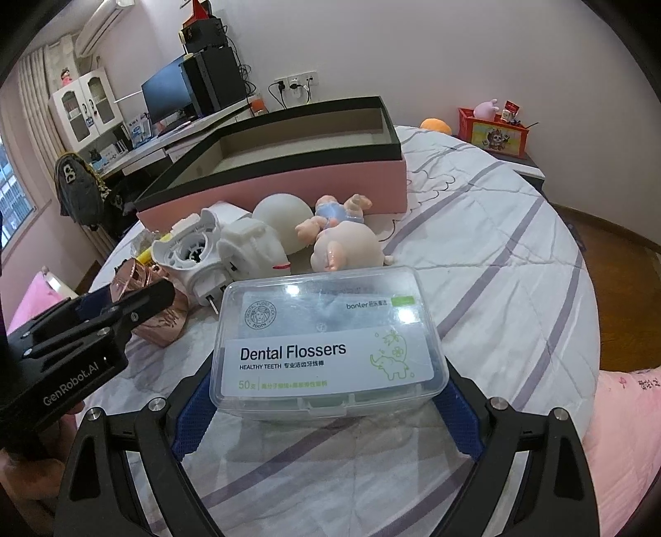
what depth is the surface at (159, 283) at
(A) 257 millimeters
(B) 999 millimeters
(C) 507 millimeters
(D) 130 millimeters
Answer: (D) 130 millimeters
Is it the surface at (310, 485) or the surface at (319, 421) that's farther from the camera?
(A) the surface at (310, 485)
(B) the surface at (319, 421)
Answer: (B) the surface at (319, 421)
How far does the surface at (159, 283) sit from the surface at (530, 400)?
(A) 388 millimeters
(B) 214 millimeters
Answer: (B) 214 millimeters
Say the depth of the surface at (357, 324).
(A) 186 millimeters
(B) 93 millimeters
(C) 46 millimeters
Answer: (B) 93 millimeters
